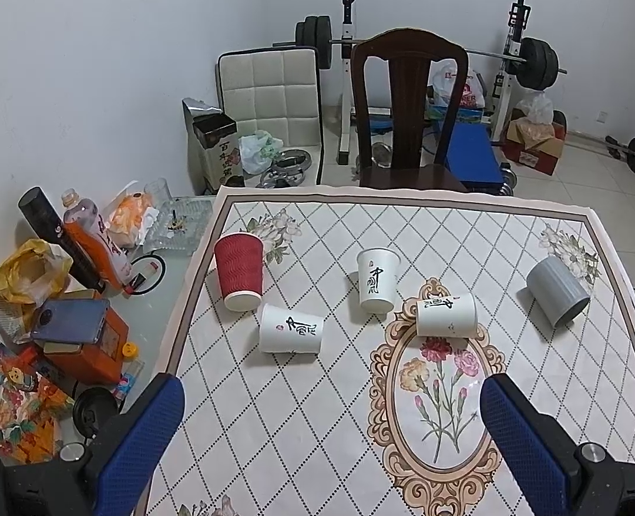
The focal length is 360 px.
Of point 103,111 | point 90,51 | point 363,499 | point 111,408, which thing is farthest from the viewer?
point 103,111

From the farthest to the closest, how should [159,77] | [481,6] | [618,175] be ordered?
1. [618,175]
2. [481,6]
3. [159,77]

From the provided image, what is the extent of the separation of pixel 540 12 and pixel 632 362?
2.23 m

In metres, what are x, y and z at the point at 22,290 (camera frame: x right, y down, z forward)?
(-0.468, 0.046, 0.426)

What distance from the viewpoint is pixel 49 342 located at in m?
0.42

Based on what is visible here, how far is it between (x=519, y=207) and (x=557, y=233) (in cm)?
10.3

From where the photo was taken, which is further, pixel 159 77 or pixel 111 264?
pixel 159 77

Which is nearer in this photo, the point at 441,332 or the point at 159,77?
the point at 441,332

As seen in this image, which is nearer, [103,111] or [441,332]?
[441,332]

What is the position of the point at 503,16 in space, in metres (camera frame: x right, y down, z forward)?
(1.132, -1.513, 1.644)

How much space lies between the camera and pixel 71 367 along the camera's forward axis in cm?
44.1

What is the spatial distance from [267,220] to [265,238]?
50 mm

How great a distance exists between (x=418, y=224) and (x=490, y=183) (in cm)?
113.3

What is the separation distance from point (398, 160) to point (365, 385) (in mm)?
999

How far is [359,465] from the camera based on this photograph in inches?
15.97

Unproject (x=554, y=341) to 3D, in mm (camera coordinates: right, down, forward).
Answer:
(388, 134, 489)

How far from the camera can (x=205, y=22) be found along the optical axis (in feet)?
3.48

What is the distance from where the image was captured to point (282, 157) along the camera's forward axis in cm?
132.5

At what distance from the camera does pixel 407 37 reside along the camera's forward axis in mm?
1003

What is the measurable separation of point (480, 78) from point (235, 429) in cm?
235.6

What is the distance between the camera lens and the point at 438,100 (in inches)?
73.36

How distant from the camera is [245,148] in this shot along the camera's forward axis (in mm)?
1227

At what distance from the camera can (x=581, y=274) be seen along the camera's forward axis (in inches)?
22.39
